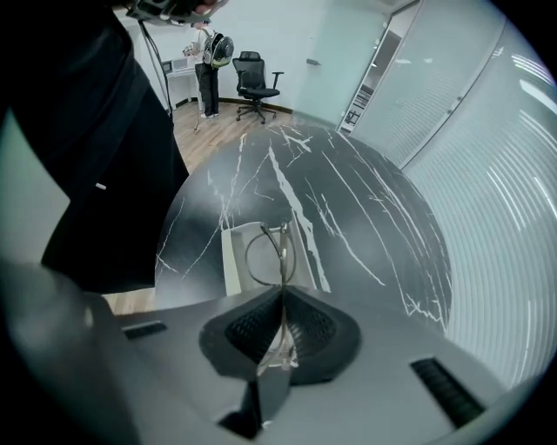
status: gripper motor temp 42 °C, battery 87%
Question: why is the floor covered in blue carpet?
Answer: it isn't blue carpet, the floor looks like light brown wood.

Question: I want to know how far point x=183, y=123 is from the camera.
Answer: 1362 mm

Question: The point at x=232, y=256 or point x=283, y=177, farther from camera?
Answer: Point x=283, y=177

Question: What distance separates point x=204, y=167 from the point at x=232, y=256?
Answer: 182 mm

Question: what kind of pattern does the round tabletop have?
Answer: white marble-like veins

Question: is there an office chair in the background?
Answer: yes, there is

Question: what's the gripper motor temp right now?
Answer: 42 °C

